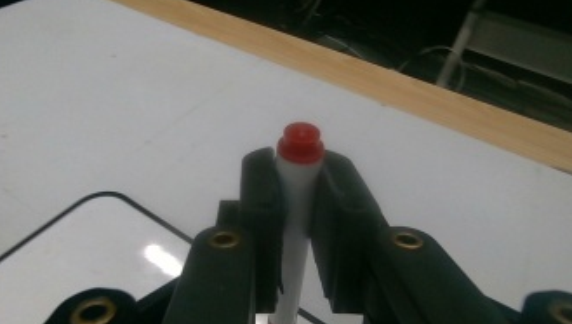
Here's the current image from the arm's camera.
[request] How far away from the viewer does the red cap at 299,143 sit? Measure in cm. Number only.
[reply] 8.9
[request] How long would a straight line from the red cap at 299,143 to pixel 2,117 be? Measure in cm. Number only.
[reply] 26.9
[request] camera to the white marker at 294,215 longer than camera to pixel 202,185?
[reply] no
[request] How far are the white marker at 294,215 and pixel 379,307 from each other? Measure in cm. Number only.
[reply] 3.2
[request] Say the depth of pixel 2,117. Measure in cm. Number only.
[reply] 25.9
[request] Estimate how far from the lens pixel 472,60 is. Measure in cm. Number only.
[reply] 148.0
